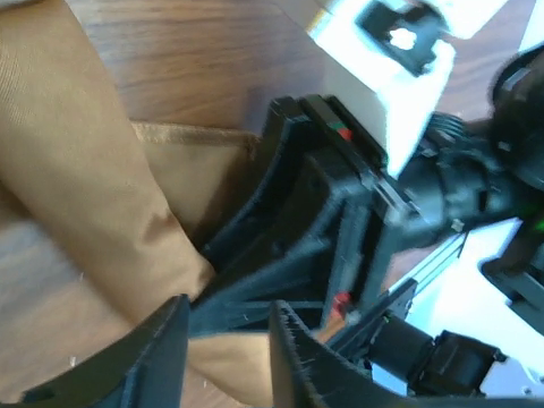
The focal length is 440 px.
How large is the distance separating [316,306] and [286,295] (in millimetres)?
16

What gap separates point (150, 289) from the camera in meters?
0.187

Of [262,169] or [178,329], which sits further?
[262,169]

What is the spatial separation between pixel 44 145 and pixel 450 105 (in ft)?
1.358

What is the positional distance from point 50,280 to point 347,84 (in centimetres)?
14.3

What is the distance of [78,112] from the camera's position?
14.0 centimetres

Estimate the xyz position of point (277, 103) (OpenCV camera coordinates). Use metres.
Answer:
(0.002, -0.042, 0.191)

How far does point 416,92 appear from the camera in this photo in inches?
6.09

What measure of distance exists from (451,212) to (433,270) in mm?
497

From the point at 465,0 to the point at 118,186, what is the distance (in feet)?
0.414

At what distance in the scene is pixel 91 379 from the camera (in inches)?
3.01

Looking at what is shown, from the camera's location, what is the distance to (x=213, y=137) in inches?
8.51

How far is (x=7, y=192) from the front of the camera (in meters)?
0.151

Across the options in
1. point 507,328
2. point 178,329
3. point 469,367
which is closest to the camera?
point 178,329

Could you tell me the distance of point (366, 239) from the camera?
18.4 cm

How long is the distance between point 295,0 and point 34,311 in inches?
6.12

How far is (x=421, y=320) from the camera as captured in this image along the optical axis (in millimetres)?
733

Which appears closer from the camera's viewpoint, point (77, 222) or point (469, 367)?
point (77, 222)

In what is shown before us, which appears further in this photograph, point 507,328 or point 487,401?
point 507,328

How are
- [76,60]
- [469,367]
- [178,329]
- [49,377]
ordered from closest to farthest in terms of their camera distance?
[178,329] → [76,60] → [49,377] → [469,367]

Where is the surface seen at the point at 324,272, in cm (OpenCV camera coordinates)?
(2.3, 3.0, 19.4)

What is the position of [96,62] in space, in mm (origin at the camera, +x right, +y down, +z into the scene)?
(-58, -47, 147)

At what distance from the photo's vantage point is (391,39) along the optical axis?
13.7 centimetres
